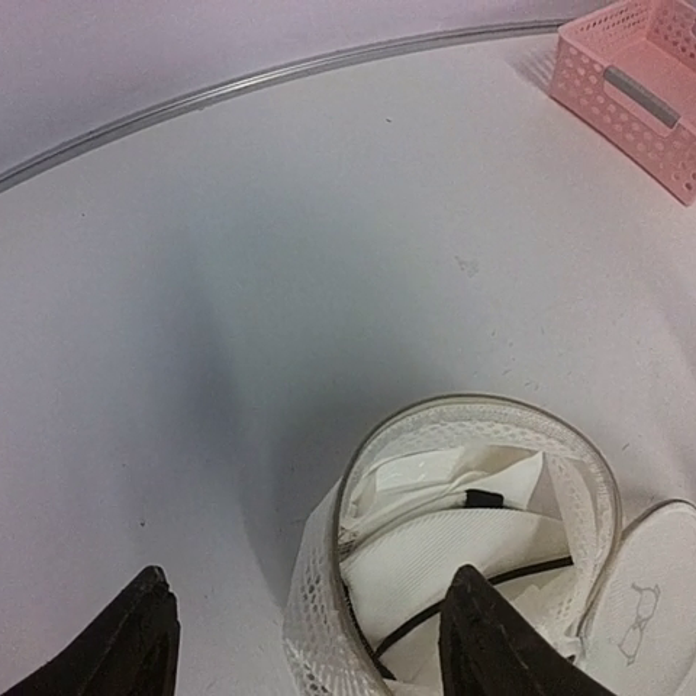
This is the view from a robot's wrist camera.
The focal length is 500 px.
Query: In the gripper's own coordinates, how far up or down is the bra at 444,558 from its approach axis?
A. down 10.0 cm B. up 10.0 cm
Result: A
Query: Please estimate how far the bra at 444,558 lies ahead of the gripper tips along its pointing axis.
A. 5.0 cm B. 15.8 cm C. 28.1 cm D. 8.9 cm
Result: D
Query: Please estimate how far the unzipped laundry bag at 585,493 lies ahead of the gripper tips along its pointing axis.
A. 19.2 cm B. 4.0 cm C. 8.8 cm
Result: C
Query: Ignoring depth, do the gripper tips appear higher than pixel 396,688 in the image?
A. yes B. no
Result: A
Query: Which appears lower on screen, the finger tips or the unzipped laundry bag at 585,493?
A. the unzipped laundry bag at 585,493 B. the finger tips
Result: B
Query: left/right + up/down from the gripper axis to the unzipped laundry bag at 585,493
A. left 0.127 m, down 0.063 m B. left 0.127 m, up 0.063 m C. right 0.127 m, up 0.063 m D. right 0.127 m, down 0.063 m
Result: D
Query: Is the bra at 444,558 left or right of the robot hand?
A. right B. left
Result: A
